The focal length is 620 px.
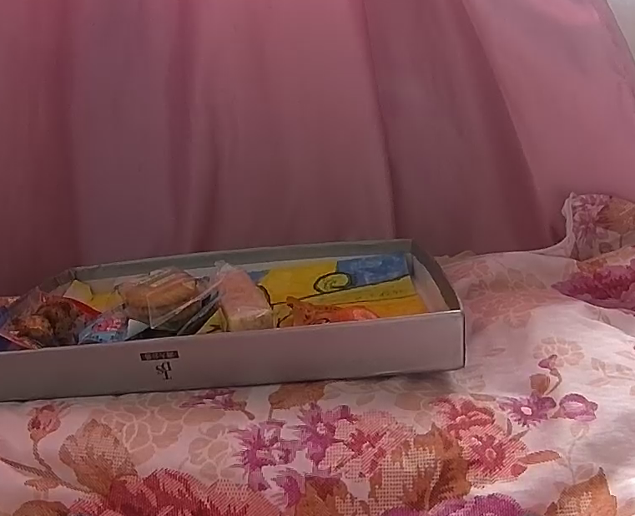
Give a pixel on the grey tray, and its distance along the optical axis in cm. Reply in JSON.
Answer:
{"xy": [204, 365], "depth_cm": 36.2}

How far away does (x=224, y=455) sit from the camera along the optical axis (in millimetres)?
316

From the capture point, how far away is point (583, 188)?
0.56m

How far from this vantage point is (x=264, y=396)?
1.165ft

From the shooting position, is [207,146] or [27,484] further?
[207,146]

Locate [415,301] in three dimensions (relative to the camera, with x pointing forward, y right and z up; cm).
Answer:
(50.8, 8.0, -3.5)

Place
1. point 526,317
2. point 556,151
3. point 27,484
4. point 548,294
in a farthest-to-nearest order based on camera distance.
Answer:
1. point 556,151
2. point 548,294
3. point 526,317
4. point 27,484

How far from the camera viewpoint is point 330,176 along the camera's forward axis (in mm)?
713

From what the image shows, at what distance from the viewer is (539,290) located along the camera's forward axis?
488 millimetres

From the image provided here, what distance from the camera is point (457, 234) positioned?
2.424ft

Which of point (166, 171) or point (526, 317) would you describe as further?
point (166, 171)

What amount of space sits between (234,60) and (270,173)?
5.44 inches

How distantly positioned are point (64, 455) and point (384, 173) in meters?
0.49

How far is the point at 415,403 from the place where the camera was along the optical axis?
1.128ft

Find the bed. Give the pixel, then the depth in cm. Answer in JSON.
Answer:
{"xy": [380, 448], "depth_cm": 31.9}

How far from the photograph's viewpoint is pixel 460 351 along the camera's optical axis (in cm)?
36.1

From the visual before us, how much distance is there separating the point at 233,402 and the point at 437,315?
12.8 cm

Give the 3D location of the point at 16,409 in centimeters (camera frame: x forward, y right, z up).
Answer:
(35.4, -19.1, -9.0)

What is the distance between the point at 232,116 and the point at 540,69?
33.8 cm
